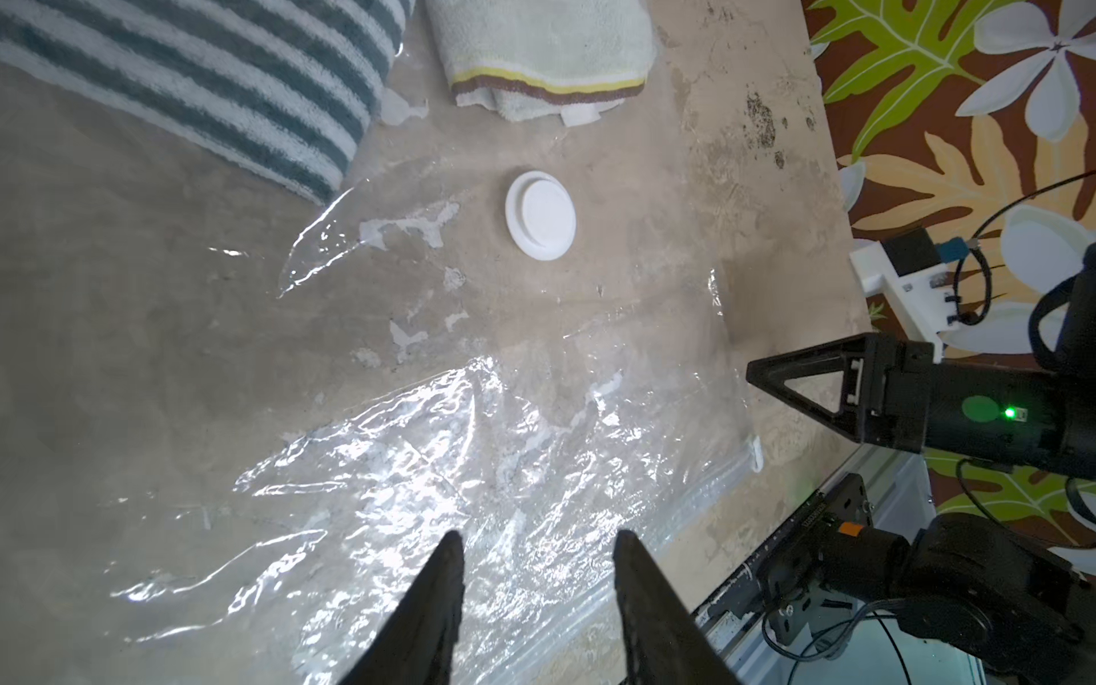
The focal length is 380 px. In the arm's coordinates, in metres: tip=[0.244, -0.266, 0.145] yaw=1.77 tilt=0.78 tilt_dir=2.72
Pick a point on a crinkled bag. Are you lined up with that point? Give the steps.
Crinkled bag: pixel (474, 446)
Going straight down, the gripper lands at: (421, 465)
Offset right in the picture ≈ 0.030 m
Offset up in the picture ≈ 0.008 m
Picture right, in the arm's axes = (cos(yaw), sin(yaw)) = (cos(1.77), sin(1.77)) = (-0.198, 0.980)
Picture up, in the arm's axes = (-sin(yaw), cos(yaw)) = (-0.980, -0.198)
Move = offset right × picture right + offset up × picture up = 0.030 × (-0.198, 0.980) + 0.008 × (-0.980, -0.198) = (-0.014, 0.028) m
New position = tip + move = (0.244, -0.266) + (-0.014, 0.028) = (0.230, -0.238) m
Distance to move = √((-0.014)² + 0.028²) = 0.031 m
Lined up (within 0.02 m)? 0.031 ≥ 0.02, so no
